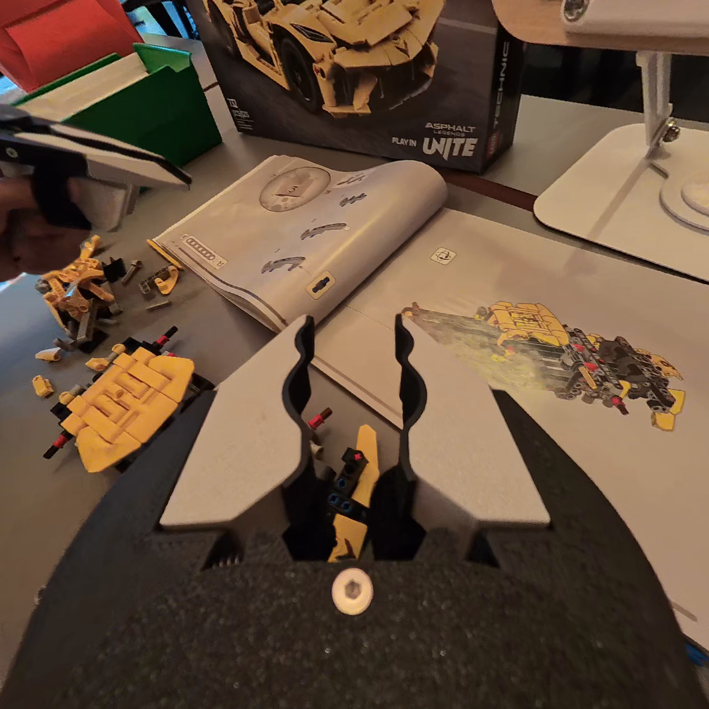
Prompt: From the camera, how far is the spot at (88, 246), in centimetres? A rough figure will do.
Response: 41 cm

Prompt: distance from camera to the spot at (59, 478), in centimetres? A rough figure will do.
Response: 25 cm

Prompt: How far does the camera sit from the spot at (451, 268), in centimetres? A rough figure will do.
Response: 27 cm

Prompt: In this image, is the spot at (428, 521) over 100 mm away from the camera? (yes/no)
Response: no

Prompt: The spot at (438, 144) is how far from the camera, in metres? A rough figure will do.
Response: 0.33 m

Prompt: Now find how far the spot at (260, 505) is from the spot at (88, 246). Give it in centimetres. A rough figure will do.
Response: 48 cm

